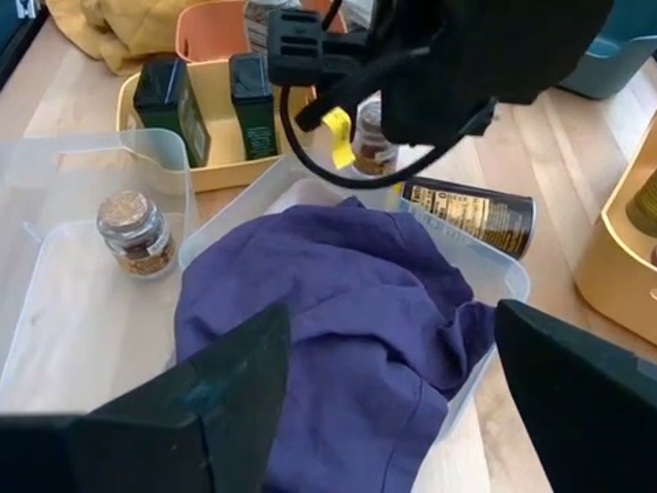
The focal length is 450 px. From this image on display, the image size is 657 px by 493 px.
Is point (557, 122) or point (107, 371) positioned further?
point (557, 122)

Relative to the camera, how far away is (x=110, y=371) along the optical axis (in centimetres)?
29.9

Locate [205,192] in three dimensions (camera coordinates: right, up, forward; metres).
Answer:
(-0.104, 0.046, 0.385)

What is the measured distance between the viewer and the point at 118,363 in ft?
0.989

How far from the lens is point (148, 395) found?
0.209ft

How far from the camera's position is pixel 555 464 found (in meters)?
0.080

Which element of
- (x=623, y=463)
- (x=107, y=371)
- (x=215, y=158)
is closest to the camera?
(x=623, y=463)

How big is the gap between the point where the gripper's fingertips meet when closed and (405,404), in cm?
11.5

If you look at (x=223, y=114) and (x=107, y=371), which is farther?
(x=223, y=114)

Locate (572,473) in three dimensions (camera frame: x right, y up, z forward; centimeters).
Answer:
(4.2, -3.9, 7.5)

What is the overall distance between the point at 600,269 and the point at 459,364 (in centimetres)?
12.5

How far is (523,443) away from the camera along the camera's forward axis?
10.59 inches

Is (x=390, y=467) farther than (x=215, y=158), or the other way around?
(x=215, y=158)

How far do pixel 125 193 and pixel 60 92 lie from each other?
0.247 metres

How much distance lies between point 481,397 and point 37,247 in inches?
13.70

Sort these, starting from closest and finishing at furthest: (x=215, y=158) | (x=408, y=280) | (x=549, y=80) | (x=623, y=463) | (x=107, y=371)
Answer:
(x=623, y=463)
(x=549, y=80)
(x=408, y=280)
(x=107, y=371)
(x=215, y=158)

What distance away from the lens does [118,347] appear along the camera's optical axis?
1.009 ft

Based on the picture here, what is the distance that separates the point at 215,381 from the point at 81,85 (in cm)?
50.3

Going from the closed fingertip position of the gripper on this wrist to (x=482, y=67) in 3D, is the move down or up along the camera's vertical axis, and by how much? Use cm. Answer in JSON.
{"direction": "up", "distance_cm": 9.4}

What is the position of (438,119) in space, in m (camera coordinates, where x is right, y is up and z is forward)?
(0.057, 0.065, 0.227)

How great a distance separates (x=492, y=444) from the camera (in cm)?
26.9

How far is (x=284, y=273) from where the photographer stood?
249 millimetres

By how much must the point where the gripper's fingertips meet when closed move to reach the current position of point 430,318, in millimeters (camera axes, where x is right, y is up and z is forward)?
(43, -23, 143)

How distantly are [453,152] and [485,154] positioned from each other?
30 millimetres

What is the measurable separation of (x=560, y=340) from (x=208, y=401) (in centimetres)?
6.0

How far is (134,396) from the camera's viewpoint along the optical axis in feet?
0.209

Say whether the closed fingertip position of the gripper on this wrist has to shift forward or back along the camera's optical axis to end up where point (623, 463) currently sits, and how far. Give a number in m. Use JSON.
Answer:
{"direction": "back", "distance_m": 0.047}
